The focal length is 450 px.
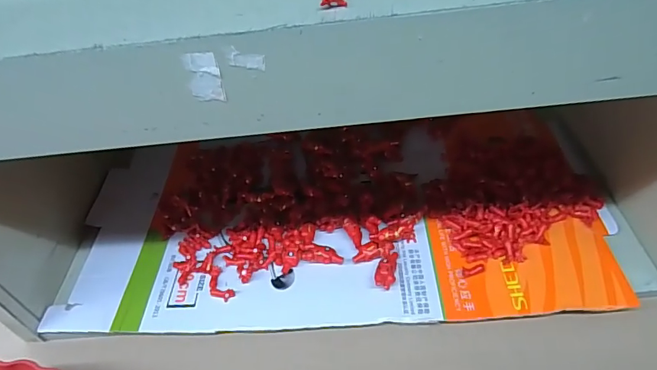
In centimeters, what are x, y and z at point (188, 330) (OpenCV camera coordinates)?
(-12.3, 12.7, 39.3)

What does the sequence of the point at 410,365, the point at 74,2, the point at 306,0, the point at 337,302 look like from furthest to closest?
the point at 337,302
the point at 410,365
the point at 74,2
the point at 306,0

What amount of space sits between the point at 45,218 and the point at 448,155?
16.53 inches

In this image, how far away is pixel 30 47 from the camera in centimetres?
21.5

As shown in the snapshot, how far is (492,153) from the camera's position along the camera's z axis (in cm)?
48.6

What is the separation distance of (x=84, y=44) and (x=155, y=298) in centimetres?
27.2

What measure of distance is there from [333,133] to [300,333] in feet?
0.81

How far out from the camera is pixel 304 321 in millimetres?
391

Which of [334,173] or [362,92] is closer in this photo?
[362,92]

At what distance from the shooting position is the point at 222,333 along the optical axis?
391 millimetres

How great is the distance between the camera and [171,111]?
234mm

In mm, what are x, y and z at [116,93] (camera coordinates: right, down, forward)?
(-109, -47, 227)

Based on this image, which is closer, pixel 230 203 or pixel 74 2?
pixel 74 2

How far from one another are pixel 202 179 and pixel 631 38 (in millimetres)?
417

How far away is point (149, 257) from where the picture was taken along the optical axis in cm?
45.1

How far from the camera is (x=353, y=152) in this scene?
1.671ft

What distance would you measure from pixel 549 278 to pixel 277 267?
24.3cm

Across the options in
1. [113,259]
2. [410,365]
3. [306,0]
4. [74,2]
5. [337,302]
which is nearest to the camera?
[306,0]

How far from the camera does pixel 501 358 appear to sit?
0.36 m

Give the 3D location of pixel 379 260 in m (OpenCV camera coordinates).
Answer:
(0.047, 0.070, 0.415)

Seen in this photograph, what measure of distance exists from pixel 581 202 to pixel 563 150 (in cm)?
8.6

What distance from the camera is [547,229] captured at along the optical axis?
417mm

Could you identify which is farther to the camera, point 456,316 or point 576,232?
point 576,232
